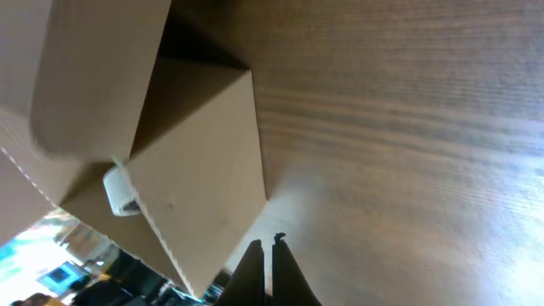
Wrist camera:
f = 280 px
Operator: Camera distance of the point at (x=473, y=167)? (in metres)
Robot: Roughly 0.143 m.
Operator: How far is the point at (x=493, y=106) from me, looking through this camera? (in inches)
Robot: Roughly 4.8 in.
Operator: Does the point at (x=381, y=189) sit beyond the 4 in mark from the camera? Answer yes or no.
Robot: Yes.
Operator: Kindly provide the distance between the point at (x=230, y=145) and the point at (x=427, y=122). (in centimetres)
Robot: Roughly 11.4 cm.
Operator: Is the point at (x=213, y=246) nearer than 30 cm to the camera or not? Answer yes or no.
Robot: Yes.
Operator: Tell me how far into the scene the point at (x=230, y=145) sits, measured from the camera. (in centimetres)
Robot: Roughly 18.0 cm.
